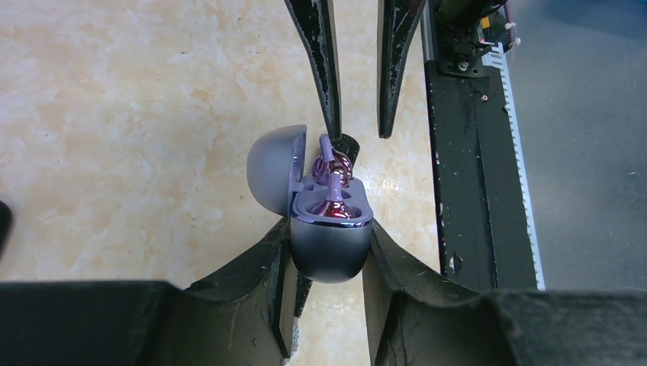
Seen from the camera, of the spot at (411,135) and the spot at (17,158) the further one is the spot at (411,135).
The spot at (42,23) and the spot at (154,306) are 46.2cm apart.
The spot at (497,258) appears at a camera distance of 38.1cm.
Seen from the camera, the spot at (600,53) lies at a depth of 53.9cm.
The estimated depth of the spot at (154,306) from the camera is 3.3cm.
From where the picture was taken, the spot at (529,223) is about 40.7cm away.
